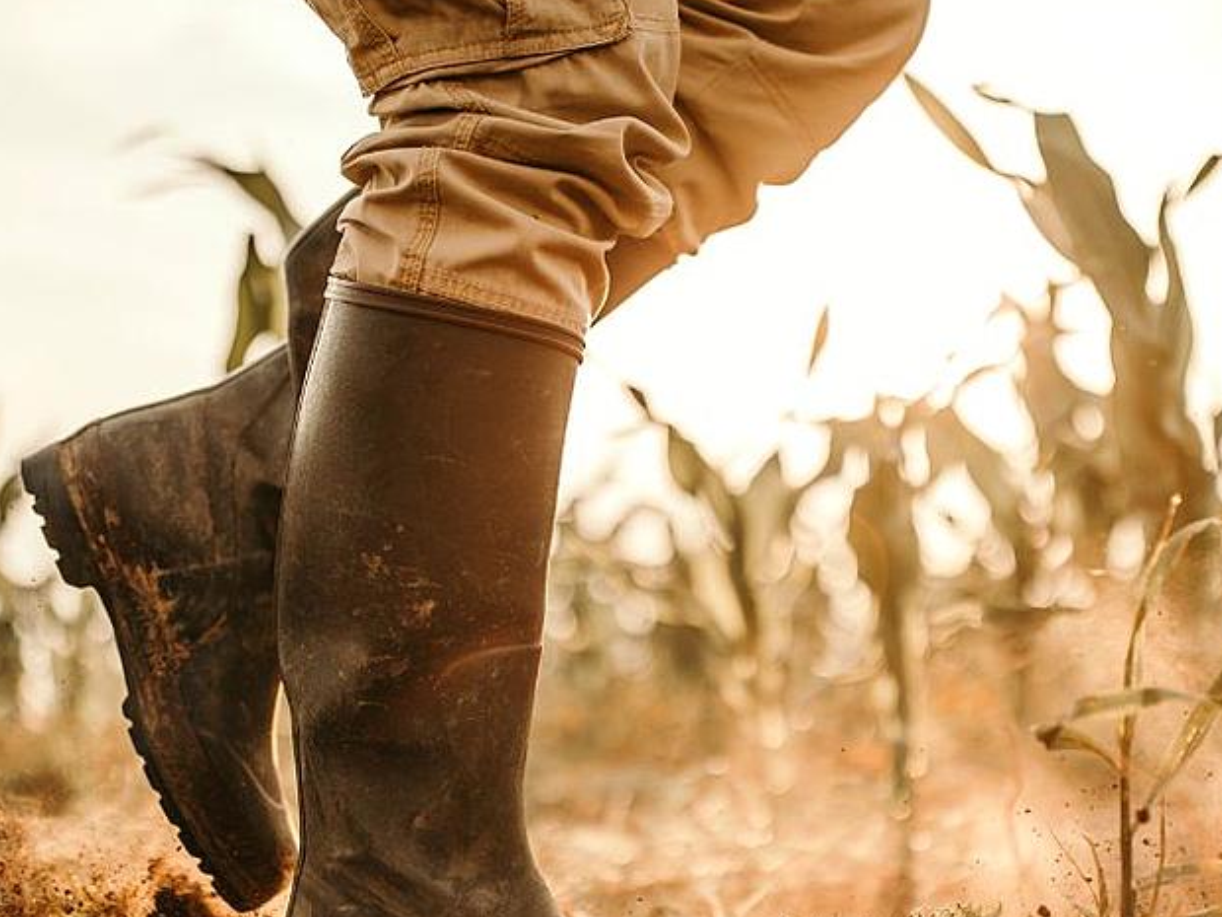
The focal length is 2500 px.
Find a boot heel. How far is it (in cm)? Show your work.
Location: (58, 515)
Opposite edges: (38, 450), (83, 588)
Span in pixels = √((83 − 38)² + (588 − 450)²) = 145 px
Physical span ≈ 8.1 cm
Distance from the camera = focal length × physical span ÷ span in pixels = 2500 × 8.1 ÷ 145 = 139.7 cm
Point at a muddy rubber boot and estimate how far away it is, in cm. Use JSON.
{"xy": [440, 720], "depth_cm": 125.7}
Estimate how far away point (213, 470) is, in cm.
139.3
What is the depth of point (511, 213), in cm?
121.5
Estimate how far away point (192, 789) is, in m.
1.369
